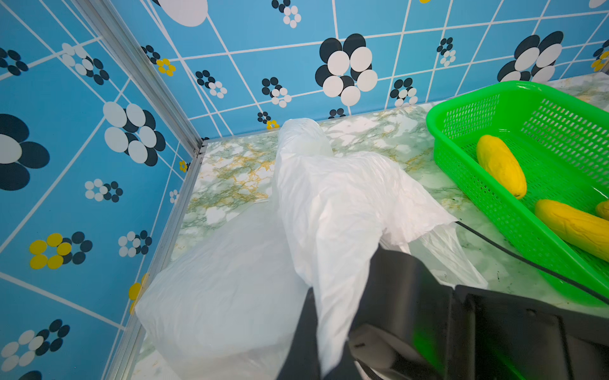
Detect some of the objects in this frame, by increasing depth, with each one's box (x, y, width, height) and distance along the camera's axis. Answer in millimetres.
- yellow vegetable: [476, 135, 51, 65]; 385 mm
- green plastic basket: [427, 81, 182, 224]; 411 mm

